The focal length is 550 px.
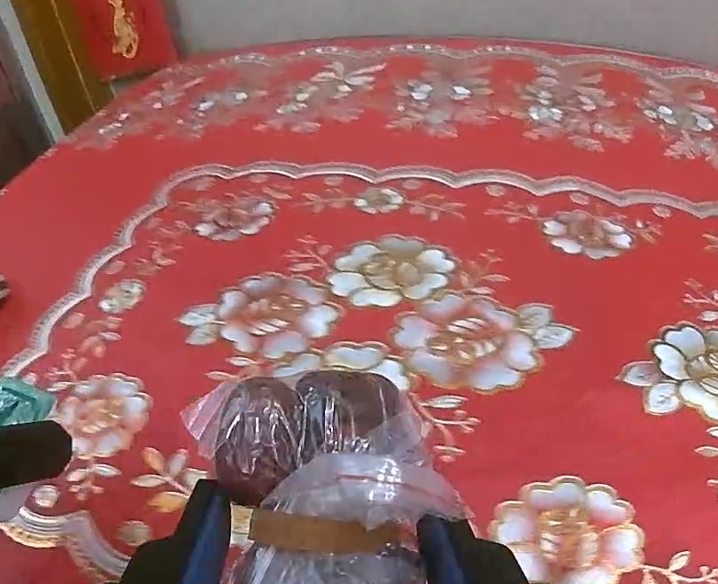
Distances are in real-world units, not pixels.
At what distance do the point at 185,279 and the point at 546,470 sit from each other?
203mm

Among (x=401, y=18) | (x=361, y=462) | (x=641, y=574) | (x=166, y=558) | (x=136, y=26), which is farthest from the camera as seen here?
(x=136, y=26)

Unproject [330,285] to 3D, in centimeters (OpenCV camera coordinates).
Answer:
(-1.4, -0.3, 26.3)

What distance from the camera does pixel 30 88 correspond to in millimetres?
655

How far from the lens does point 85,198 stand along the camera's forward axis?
385 millimetres

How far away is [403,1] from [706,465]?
1.838 feet

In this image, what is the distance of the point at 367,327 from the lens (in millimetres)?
239

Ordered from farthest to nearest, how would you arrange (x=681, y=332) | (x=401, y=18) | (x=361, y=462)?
(x=401, y=18) → (x=681, y=332) → (x=361, y=462)

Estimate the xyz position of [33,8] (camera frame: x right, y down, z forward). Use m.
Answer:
(-0.446, -0.420, 0.597)

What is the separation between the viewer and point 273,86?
50.0 cm

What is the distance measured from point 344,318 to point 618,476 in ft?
0.442

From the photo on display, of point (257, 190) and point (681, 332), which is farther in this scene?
point (257, 190)

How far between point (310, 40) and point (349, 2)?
0.071m

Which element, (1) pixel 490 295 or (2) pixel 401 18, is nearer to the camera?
(1) pixel 490 295

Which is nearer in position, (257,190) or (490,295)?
(490,295)

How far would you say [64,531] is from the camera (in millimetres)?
175

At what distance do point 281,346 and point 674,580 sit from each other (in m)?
0.183

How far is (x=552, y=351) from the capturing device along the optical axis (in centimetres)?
21.6

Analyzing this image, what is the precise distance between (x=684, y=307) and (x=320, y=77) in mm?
390

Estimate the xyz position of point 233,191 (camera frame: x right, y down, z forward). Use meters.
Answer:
(-0.081, -0.067, 0.347)

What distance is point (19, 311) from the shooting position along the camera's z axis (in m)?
0.288

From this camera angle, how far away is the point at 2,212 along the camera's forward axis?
1.335 ft

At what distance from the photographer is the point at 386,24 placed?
0.581 metres
